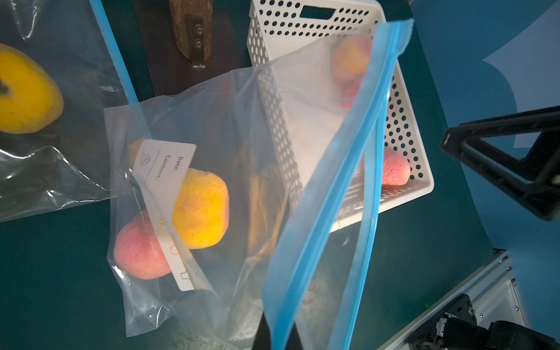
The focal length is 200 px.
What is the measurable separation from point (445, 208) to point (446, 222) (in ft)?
0.099

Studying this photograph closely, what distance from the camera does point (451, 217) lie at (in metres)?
0.469

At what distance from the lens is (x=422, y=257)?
1.380 feet

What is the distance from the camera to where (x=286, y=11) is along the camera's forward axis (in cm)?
30.2

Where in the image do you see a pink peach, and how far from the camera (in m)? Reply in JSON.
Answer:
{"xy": [139, 245], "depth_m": 0.227}

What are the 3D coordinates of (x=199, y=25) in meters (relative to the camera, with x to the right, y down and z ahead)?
(-0.091, -0.183, 0.233)

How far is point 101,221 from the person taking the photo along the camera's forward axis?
24.0cm

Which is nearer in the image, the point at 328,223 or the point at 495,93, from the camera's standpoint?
the point at 328,223

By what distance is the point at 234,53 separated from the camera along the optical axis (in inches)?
12.60

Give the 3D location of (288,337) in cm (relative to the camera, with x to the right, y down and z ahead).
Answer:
(0.4, 4.7, 6.7)

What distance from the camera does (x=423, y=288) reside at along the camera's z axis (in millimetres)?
411

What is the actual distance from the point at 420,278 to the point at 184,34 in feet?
1.883

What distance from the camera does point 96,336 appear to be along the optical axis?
0.744ft

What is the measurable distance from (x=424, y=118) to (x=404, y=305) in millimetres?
406

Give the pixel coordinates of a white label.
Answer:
(166,182)

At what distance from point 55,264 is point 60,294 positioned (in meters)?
0.032

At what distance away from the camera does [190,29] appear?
0.234 m

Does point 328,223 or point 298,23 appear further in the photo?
point 298,23

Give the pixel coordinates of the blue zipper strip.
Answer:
[333, 187]

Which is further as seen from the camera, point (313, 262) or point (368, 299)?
point (368, 299)

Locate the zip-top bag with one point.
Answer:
(212, 151)
